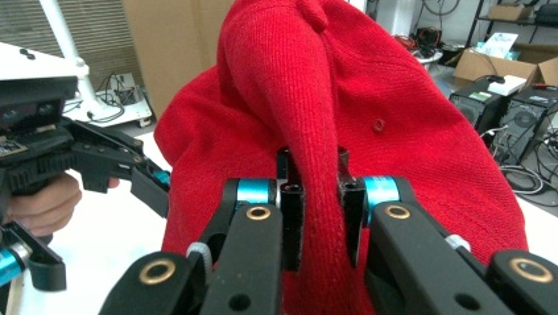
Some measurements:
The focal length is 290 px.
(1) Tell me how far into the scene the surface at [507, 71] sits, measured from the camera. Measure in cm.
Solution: 216 cm.
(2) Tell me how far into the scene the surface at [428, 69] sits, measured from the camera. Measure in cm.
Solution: 294 cm.
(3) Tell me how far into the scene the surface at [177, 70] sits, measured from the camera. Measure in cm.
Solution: 165 cm.
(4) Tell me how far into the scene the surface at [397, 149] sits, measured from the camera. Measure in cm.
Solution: 16 cm.
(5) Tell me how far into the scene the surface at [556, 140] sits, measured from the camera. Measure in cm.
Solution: 164 cm.
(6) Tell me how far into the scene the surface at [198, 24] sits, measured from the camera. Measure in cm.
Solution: 157 cm.
